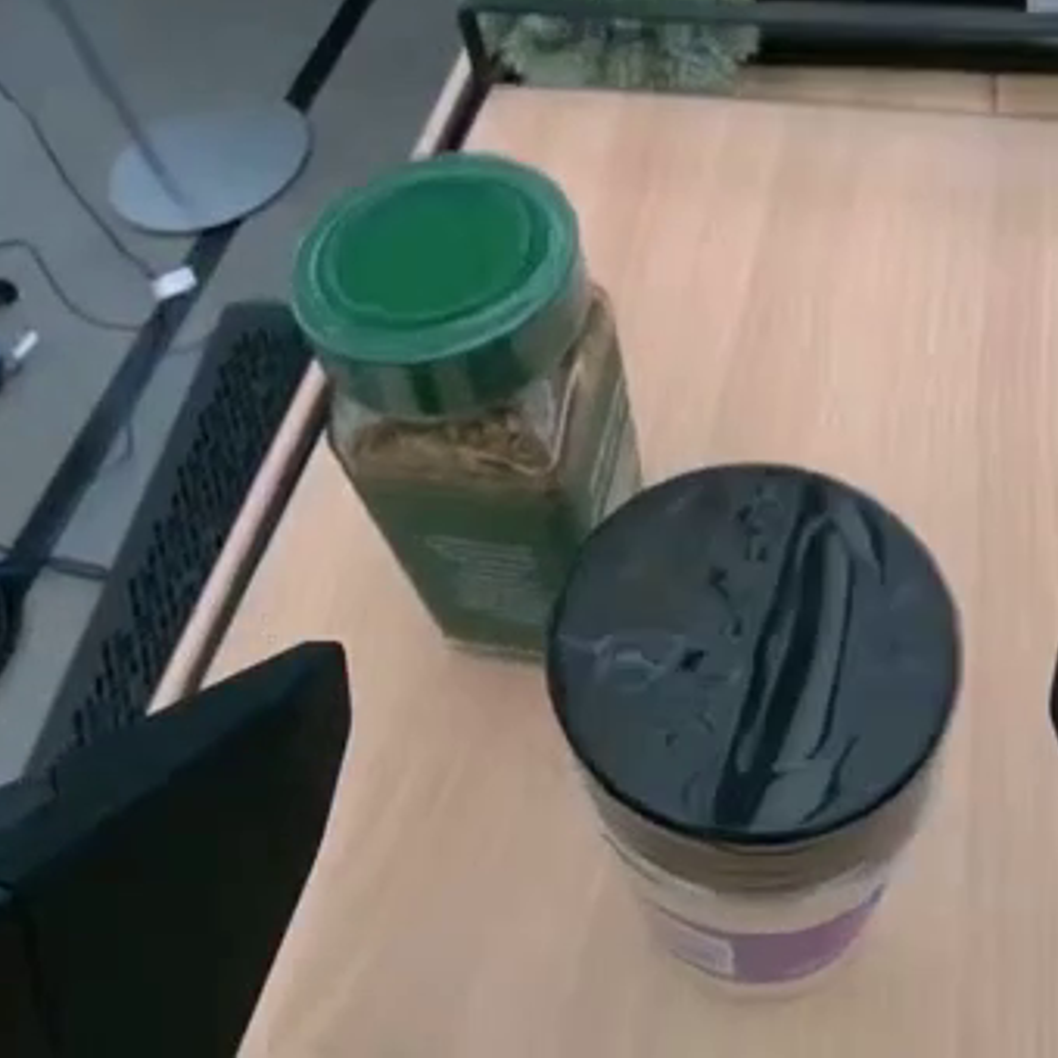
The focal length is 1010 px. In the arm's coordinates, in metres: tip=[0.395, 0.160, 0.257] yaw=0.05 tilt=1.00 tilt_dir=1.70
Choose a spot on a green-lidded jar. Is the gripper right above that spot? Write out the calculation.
Green-lidded jar: at (452, 306)
Going straight down, the gripper lands at: (718, 683)
Gap right in the picture ≈ -0.034 m
Gap up in the picture ≈ 0.058 m
Picture right, in the arm's axes = (cos(yaw), sin(yaw)) = (cos(0.05), sin(0.05)) = (0.999, 0.050)
Picture up, in the arm's axes = (-sin(yaw), cos(yaw)) = (-0.050, 0.999)
Move = gap right * picture right + gap up * picture up = -0.034 * (0.999, 0.050) + 0.058 * (-0.050, 0.999) = (-0.037, 0.056) m
Goal = tip + move = (0.395, 0.160) + (-0.037, 0.056) = (0.358, 0.216) m
Length of the move = sqrt((-0.037)^2 + 0.056^2) = 0.067 m
Lined up (within 0.02 m)? 0.067 >= 0.02, so no
